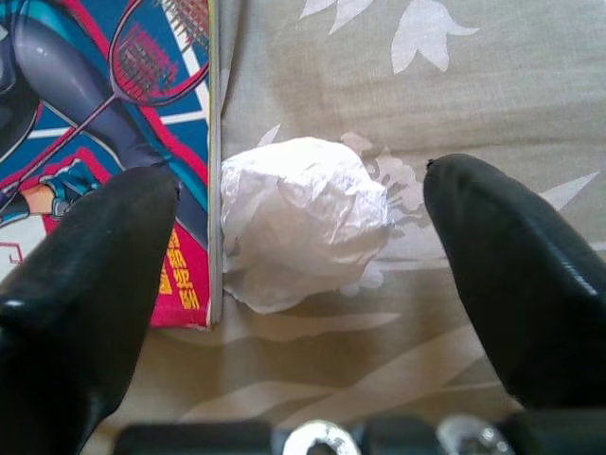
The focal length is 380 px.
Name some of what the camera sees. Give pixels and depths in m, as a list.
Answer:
- crumpled white paper ball (304, 220): 0.109 m
- comic book (104, 115): 0.125 m

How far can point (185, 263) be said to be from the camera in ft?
0.406

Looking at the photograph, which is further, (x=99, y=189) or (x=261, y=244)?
(x=261, y=244)

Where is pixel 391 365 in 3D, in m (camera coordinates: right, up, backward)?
(0.027, -0.045, -0.118)

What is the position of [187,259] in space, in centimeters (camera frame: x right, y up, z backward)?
(-3.8, -1.2, -12.4)

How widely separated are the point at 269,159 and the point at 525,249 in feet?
0.254

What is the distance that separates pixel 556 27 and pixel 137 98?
0.139 metres

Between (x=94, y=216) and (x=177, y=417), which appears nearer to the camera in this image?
(x=94, y=216)

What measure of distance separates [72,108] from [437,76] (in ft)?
0.400

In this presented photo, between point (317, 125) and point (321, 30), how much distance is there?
3.4cm

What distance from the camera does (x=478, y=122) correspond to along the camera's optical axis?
120mm

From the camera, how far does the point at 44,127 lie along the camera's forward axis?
126mm

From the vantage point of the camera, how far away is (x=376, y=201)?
11.3 cm

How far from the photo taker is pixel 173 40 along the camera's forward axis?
0.131m

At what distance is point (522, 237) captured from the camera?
2.51 inches

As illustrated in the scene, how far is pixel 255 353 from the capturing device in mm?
123

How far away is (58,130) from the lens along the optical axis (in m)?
0.125
